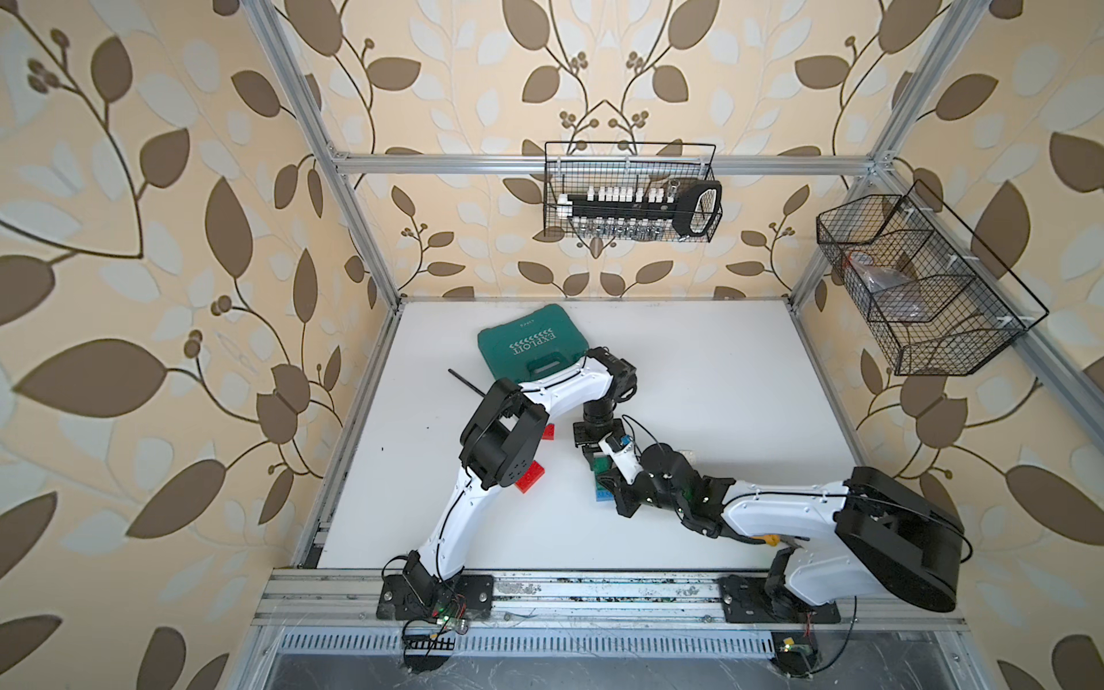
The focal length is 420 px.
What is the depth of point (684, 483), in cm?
65.4
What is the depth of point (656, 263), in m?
1.162
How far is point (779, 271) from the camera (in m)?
1.188
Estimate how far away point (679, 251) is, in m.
1.134
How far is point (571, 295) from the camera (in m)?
1.266
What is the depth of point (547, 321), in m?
1.117
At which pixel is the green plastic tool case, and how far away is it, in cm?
(537, 344), 106.5 cm
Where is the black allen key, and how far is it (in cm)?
(479, 391), 103.5 cm
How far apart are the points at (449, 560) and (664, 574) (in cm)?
40.0
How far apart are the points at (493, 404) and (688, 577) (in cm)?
51.4
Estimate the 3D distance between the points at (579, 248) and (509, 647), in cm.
87.8
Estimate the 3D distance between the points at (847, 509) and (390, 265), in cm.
114.5
